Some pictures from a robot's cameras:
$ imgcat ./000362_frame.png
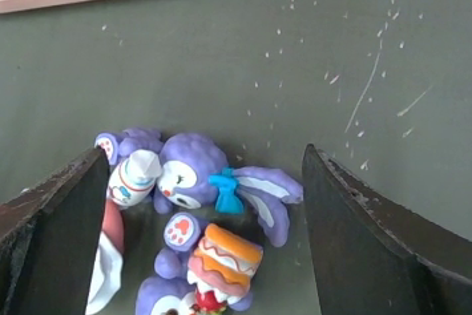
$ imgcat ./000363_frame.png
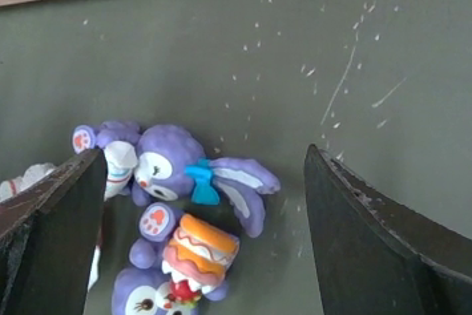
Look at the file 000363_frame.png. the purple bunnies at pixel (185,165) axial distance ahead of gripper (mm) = 36
